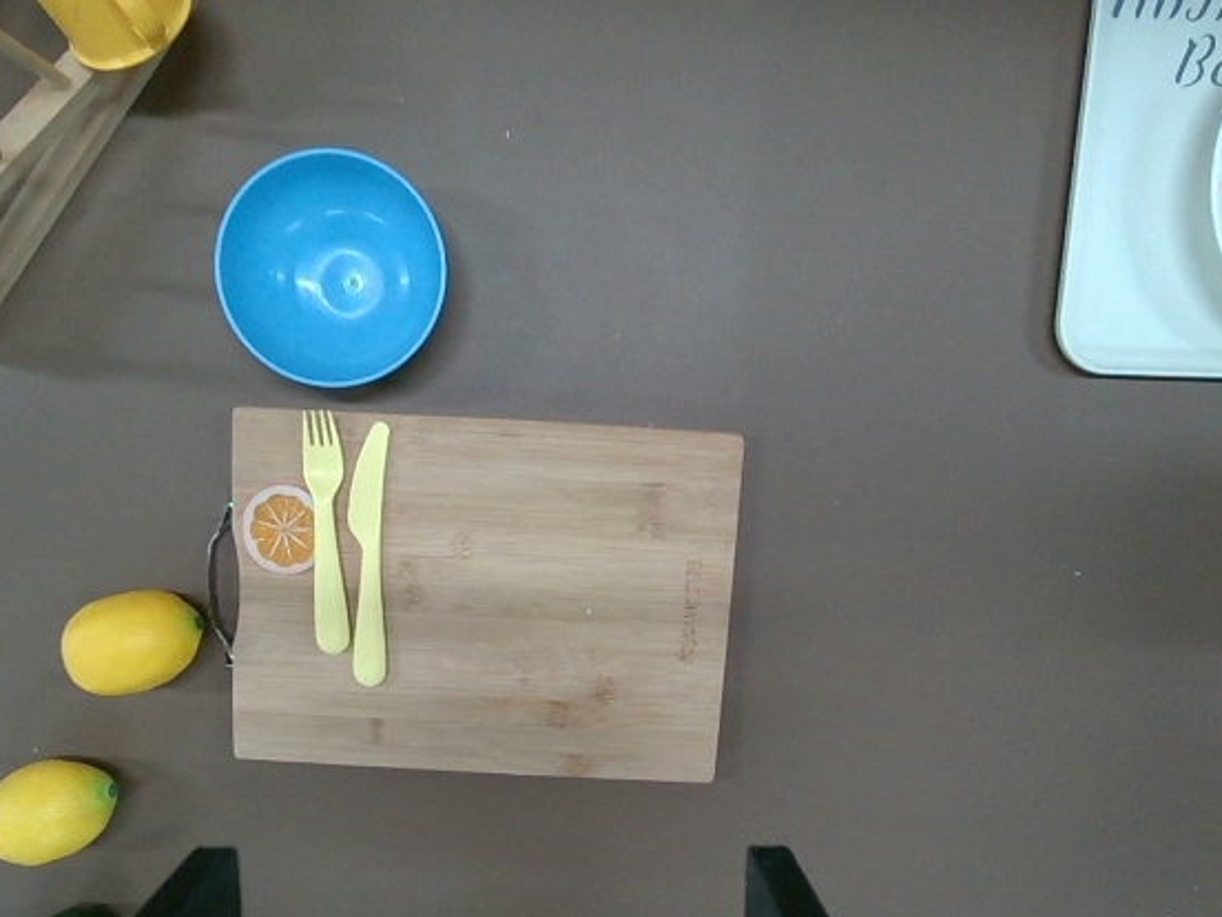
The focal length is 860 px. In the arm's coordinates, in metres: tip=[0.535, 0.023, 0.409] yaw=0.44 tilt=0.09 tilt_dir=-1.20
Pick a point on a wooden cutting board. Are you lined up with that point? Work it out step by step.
Wooden cutting board: pixel (558, 554)
Spot straight below the gripper: (537, 525)
Offset right in the image ≈ 0.013 m
Offset up in the image ≈ -0.019 m
Image right, in the arm's axes = (cos(yaw), sin(yaw)) = (cos(0.44), sin(0.44)) = (0.905, 0.426)
Image up, in the arm's axes = (-sin(yaw), cos(yaw)) = (-0.426, 0.905)
Move = offset right × image right + offset up × image up = 0.013 × (0.905, 0.426) + (-0.019) × (-0.426, 0.905) = (0.020, -0.012) m
New position = tip + move = (0.535, 0.023) + (0.020, -0.012) = (0.555, 0.011) m
Distance to move = √(0.020² + (-0.012)²) = 0.023 m
Lined up (within 0.02 m)? 0.023 ≥ 0.02, so no
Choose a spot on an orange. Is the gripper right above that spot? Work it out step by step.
Orange: pixel (280, 519)
Spot straight below the gripper: (537, 525)
Offset right in the image ≈ -0.167 m
Offset up in the image ≈ 0.008 m
Image right, in the arm's axes = (cos(yaw), sin(yaw)) = (cos(0.44), sin(0.44)) = (0.905, 0.426)
Image up, in the arm's axes = (-sin(yaw), cos(yaw)) = (-0.426, 0.905)
Move = offset right × image right + offset up × image up = -0.167 × (0.905, 0.426) + 0.008 × (-0.426, 0.905) = (-0.155, -0.064) m
New position = tip + move = (0.535, 0.023) + (-0.155, -0.064) = (0.380, -0.041) m
Distance to move = √((-0.155)² + (-0.064)²) = 0.168 m
Lined up (within 0.02 m)? 0.168 ≥ 0.02, so no
